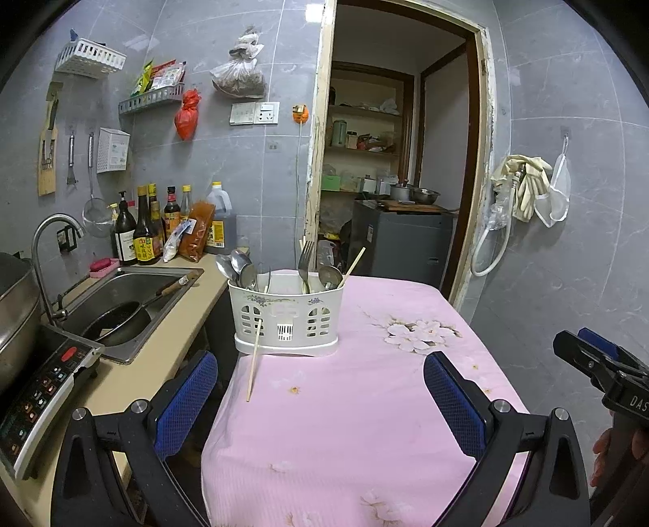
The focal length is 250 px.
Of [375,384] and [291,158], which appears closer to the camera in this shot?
[375,384]

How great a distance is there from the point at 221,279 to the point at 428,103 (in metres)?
2.014

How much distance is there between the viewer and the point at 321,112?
0.734 meters

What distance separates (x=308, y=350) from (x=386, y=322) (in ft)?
0.699

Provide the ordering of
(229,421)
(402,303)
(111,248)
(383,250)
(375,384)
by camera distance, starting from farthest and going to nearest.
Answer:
1. (383,250)
2. (111,248)
3. (402,303)
4. (375,384)
5. (229,421)

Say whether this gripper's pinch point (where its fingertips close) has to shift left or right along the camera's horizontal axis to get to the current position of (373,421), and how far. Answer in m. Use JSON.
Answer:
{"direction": "right", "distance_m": 0.073}

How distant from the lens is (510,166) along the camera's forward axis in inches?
27.02

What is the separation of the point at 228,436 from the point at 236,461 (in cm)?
4.0

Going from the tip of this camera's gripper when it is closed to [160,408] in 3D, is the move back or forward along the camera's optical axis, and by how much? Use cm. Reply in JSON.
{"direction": "back", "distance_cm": 6.9}

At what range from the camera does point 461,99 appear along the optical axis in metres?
1.040

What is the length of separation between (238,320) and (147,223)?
0.581 meters

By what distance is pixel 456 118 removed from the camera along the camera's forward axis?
115.7cm

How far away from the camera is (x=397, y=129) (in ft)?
6.183

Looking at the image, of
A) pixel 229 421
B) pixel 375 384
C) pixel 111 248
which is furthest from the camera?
pixel 111 248

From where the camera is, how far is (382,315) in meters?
0.573

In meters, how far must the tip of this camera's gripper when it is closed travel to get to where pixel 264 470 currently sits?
0.216

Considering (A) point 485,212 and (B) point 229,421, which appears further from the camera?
(A) point 485,212

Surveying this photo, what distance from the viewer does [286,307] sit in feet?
1.239

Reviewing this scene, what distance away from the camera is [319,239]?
2.108 metres

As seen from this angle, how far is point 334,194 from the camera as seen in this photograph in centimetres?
207.6

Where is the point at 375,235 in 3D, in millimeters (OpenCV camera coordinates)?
(298, -255, 1326)

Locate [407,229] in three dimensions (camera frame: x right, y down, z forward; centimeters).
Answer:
(47.5, -29.3, 129.9)

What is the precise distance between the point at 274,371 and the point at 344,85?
7.719 feet

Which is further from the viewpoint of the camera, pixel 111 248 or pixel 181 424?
pixel 111 248

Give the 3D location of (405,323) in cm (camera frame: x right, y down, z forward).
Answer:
(19.4, 9.4, 54.6)

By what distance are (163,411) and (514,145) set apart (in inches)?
50.71

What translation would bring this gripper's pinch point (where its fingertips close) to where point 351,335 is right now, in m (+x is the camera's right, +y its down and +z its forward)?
(0.062, 0.071, 0.366)
